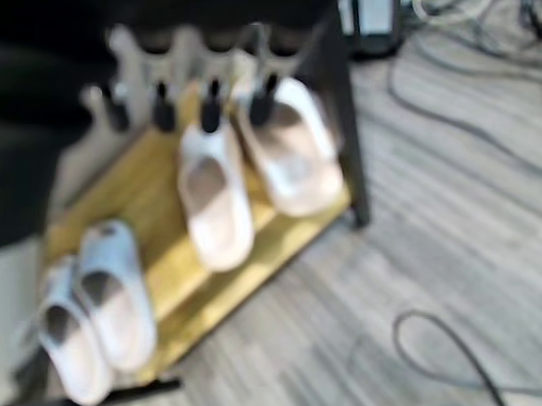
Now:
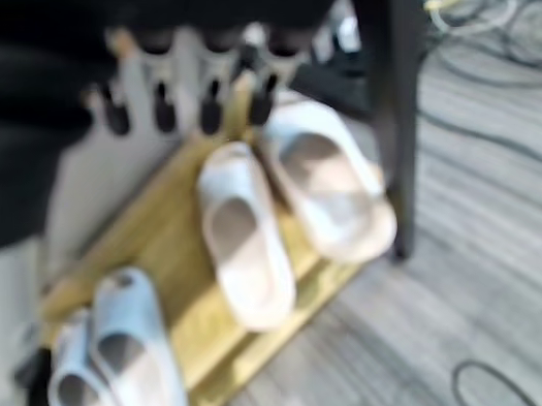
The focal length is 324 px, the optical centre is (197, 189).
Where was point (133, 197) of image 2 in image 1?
[119, 157]
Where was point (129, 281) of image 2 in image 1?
[112, 231]
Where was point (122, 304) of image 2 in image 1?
[104, 249]
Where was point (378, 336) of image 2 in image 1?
[333, 293]
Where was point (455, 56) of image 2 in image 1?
[431, 44]
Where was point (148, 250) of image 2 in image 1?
[131, 205]
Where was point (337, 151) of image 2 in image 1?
[300, 120]
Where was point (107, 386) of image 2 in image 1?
[88, 316]
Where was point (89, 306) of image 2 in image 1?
[75, 252]
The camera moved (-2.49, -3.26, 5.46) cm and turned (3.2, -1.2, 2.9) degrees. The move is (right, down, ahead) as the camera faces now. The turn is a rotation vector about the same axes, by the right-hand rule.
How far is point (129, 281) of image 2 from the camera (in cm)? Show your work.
In image 1: (112, 231)
Lens distortion: small
Corrected for the turn = (112, 231) rotated by (-3.2, 1.2, -2.9) degrees = (121, 253)
Shift in y = 253 − 281 = -28 px
Pixels from centre = 253 − 189 = 64 px
Depth = (focal length × move down − pixels from centre × move ahead) / shift = (324 × (-3.26) − 64 × 5.46) / (-28) = (-1056.24 − 349.44) / (-28) = -1405.68 / (-28) = 50.2 cm
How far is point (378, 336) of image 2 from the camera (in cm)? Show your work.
In image 1: (333, 293)
Lens distortion: small
Corrected for the turn = (333, 293) rotated by (-3.2, 1.2, -2.9) degrees = (350, 307)
Shift in y = 307 − 336 = -29 px
Pixels from centre = 307 − 189 = 118 px
Depth = (focal length × move down − pixels from centre × move ahead) / shift = (324 × (-3.26) − 118 × 5.46) / (-29) = (-1056.24 − 644.28) / (-29) = -1700.52 / (-29) = 58.6 cm
